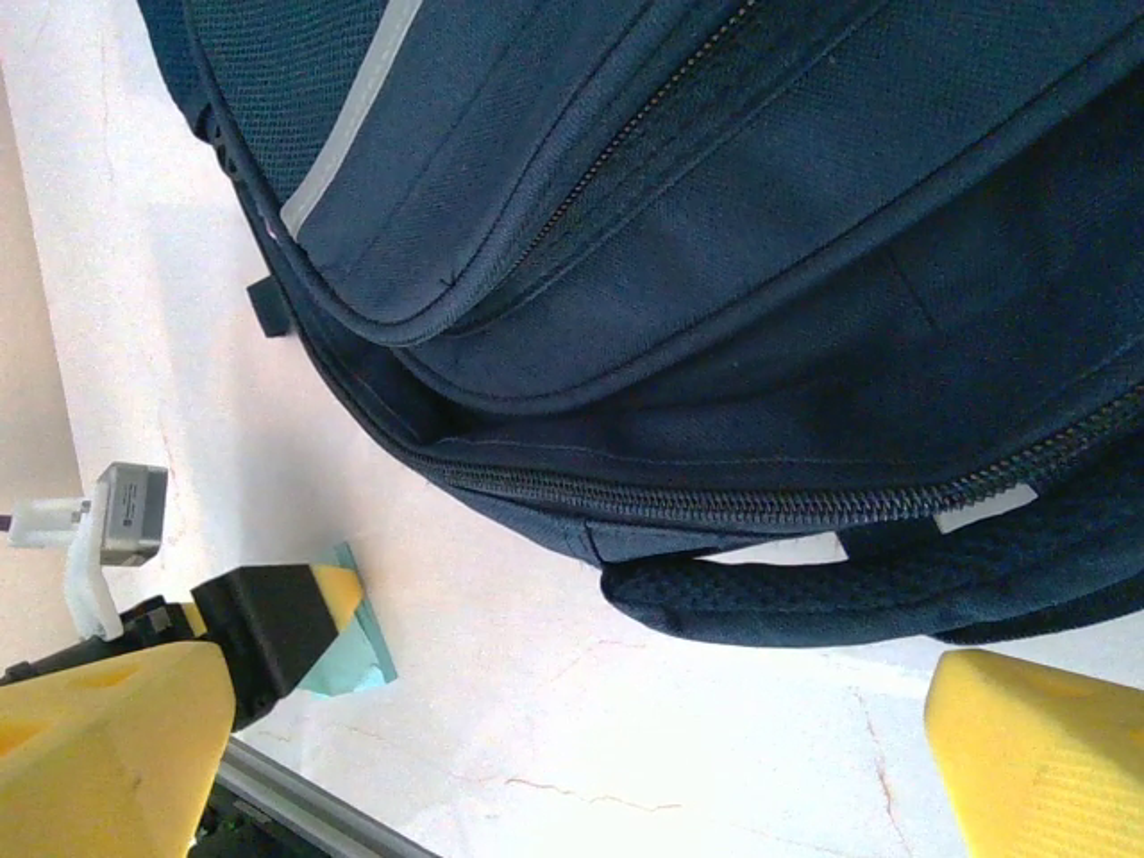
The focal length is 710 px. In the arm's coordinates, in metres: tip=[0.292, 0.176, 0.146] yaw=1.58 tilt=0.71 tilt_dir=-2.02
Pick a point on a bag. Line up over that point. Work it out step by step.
Bag: at (689, 281)
Where the gripper would land: (771, 548)
Offset right in the image ≈ -0.014 m
Offset up in the image ≈ 0.054 m
Image right, in the arm's axes = (cos(yaw), sin(yaw)) = (cos(1.58), sin(1.58)) = (-0.009, 1.000)
Image up, in the arm's axes = (-sin(yaw), cos(yaw)) = (-1.000, -0.009)
Move = offset right · image right + offset up · image up = -0.014 · (-0.009, 1.000) + 0.054 · (-1.000, -0.009) = (-0.054, -0.014) m
New position = tip + move = (0.292, 0.176) + (-0.054, -0.014) = (0.238, 0.162) m
Length of the move = √((-0.054)² + (-0.014)²) = 0.056 m
Lined up before the move (within 0.02 m)? 0.056 ≥ 0.02, so no
